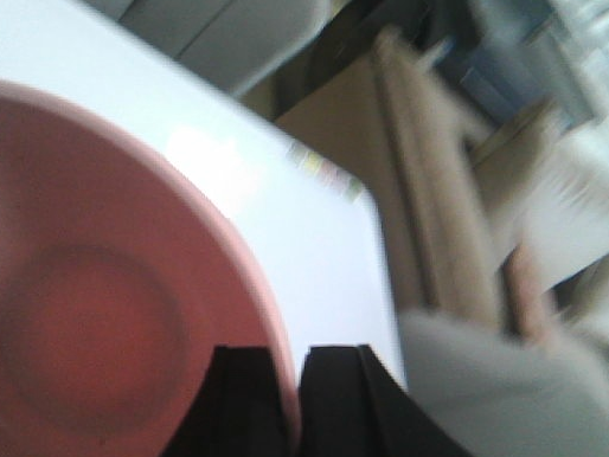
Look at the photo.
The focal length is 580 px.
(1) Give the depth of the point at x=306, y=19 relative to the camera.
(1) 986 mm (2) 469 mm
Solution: 1
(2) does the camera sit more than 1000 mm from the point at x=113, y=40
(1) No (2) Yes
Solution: 1
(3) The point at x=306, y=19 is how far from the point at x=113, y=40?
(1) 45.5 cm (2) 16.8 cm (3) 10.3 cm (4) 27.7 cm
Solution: 1
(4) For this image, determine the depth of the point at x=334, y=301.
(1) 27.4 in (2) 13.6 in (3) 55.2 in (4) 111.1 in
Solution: 1
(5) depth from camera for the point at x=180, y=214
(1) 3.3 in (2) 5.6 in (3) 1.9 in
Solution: 2
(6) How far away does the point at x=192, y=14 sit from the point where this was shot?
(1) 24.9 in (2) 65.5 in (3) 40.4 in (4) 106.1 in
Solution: 3
